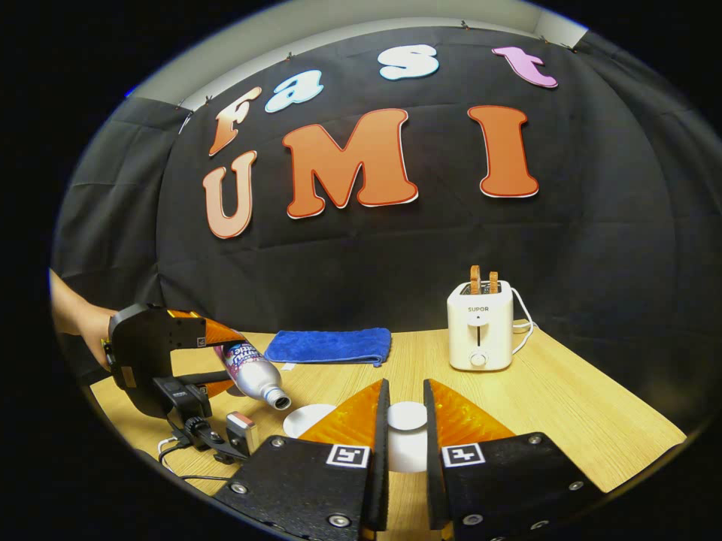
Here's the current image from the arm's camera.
Checking the teacup lid near 406,416 against the wooden worktop near 558,405, the one with less depth is the teacup lid.
In this image, the depth of the bottle near 255,372 is roughly 21.7 cm.
The direct distance between the point at 459,303 and the bottle near 255,372 works out to 32.1 cm.
The point at 320,234 is at a depth of 62.3 cm.
Measured point to point, the teacup lid near 406,416 and the wooden worktop near 558,405 are 27.6 cm apart.
Out of the point at 451,301 and the point at 392,324, closest to the camera is the point at 451,301.
Relative to the camera, the point at 599,236 sits at a depth of 36.4 cm.
The point at 459,303 has a depth from the camera of 36.7 cm.
